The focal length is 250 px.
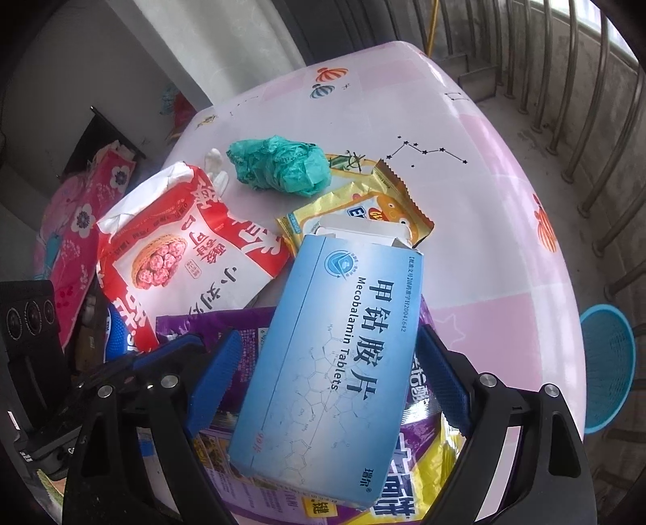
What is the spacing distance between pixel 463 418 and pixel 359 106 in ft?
1.17

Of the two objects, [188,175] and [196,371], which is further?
[188,175]

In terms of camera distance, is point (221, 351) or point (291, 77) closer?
point (221, 351)

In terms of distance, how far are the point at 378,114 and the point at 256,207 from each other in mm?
195

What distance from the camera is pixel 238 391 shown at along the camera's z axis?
13.0 centimetres

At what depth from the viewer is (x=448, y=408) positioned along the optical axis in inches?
2.81

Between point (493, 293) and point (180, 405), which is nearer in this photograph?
point (180, 405)

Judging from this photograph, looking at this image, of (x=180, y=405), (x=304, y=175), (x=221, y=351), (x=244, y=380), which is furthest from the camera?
(x=304, y=175)

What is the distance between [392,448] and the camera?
7.7 centimetres

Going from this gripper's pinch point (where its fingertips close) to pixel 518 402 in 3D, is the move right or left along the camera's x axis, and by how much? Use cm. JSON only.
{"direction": "right", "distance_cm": 6.6}

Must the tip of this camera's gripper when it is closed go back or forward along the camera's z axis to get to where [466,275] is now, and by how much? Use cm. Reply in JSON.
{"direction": "forward", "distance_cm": 3.3}

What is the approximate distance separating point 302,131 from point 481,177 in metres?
0.23

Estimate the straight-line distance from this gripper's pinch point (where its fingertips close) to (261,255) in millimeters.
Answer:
100

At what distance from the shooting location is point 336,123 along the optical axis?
0.941 ft

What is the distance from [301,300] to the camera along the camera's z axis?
112 millimetres

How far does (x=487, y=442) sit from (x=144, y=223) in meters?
0.25

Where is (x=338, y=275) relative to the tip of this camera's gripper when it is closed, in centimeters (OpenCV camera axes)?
(0.4, -3.3, -1.3)

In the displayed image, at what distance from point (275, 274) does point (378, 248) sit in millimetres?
95

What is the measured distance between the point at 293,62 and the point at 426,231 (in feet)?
2.86

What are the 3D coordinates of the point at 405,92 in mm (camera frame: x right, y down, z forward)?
(110, -250, 279)

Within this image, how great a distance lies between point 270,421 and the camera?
0.09 metres

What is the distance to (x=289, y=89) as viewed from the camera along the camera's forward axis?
39.1 cm

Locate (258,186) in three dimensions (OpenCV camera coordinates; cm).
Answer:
(-7.3, -8.4, 24.2)

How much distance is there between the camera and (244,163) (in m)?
0.22

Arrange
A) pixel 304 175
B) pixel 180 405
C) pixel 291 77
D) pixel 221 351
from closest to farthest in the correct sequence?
pixel 180 405, pixel 221 351, pixel 304 175, pixel 291 77

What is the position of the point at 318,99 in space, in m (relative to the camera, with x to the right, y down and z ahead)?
(-0.016, -0.269, 0.334)

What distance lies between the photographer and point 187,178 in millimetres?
176
